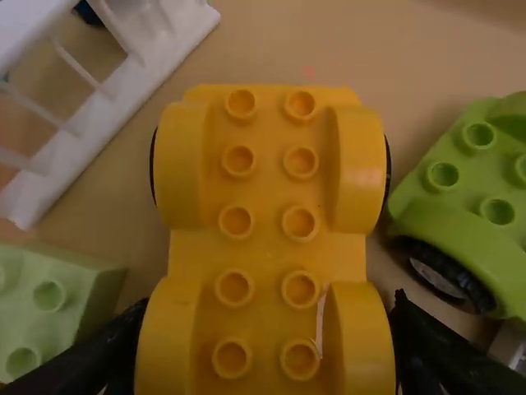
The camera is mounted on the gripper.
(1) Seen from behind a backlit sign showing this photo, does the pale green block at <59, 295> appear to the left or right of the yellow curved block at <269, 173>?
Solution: Right.
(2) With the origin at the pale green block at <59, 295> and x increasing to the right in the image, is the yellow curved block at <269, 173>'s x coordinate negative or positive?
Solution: Positive.
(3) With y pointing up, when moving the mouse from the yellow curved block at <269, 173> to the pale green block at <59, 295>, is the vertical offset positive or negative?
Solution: Negative.
